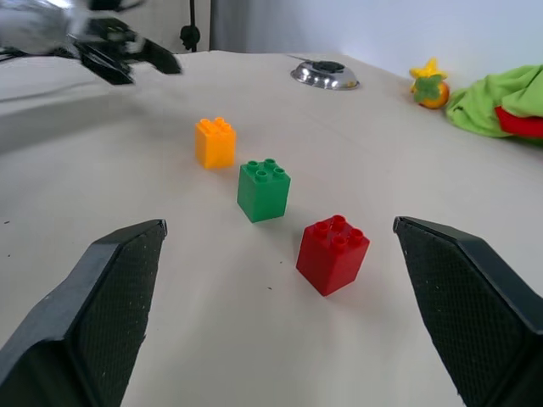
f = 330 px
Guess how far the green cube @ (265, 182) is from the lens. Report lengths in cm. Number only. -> 26.8
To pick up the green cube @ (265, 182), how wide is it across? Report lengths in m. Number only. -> 0.045
